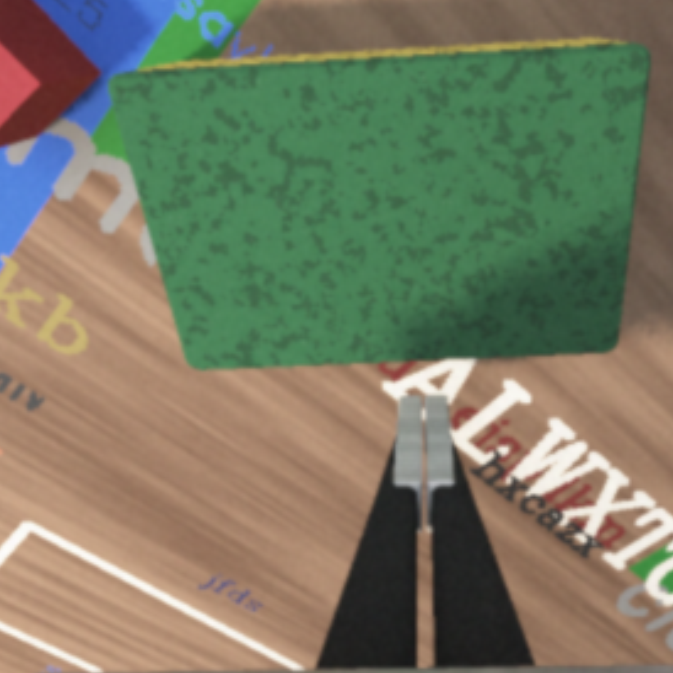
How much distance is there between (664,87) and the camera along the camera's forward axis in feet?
0.389

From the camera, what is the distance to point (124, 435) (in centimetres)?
19.4

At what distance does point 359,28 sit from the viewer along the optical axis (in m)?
0.124

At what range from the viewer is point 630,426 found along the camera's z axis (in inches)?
6.52

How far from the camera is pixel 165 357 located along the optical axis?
177 mm

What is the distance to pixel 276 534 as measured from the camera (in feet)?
0.684
